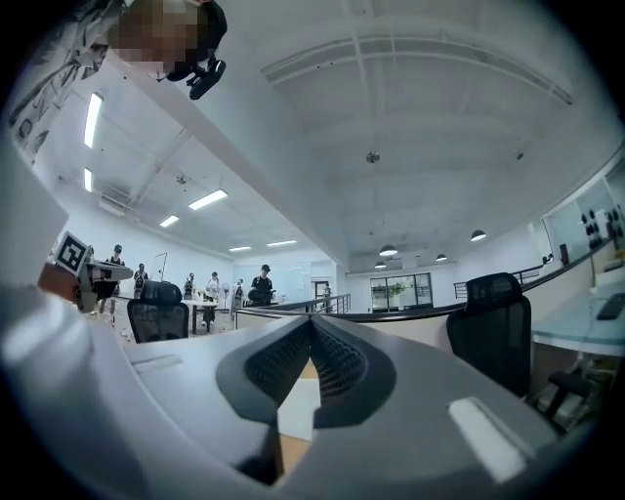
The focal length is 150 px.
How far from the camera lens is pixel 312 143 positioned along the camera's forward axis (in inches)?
91.26

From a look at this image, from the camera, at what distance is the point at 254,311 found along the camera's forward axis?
981 millimetres

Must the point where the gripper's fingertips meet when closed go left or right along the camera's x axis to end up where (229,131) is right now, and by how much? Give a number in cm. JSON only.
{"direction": "left", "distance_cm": 61.1}

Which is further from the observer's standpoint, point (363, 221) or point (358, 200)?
point (363, 221)

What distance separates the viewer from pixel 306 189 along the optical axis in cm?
226.6

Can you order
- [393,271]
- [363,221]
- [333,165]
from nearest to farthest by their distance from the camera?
[333,165] → [363,221] → [393,271]

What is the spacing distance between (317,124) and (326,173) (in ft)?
3.674

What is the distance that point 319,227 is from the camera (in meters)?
2.864

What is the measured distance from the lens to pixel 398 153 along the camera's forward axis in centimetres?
238.8

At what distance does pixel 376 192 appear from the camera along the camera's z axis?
3.536m

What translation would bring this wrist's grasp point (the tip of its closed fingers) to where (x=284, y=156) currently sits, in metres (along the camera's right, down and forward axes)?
(-0.339, -1.129, 1.539)

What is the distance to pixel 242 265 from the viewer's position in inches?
253.21

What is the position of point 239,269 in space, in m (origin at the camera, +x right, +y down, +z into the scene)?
(-3.374, 1.144, 6.371)

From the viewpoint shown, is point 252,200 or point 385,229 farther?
point 385,229

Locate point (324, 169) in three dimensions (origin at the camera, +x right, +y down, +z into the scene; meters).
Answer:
(0.248, -1.572, 2.904)

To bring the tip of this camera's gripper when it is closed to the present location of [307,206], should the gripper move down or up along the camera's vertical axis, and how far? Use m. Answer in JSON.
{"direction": "up", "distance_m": 0.647}

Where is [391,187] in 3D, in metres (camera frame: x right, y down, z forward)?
(1.964, -1.416, 3.332)

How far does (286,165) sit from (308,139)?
3.408 feet

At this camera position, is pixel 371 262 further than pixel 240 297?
Yes

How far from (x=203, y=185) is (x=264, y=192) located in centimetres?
302.2

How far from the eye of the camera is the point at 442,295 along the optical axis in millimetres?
5070

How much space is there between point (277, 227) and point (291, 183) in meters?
3.969

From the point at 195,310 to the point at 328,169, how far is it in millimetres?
4581

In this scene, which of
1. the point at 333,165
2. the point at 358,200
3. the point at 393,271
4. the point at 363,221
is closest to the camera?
the point at 333,165

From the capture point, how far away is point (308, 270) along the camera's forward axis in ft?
18.581

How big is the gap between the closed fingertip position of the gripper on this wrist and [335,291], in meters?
5.365

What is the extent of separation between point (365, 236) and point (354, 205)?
7.064ft
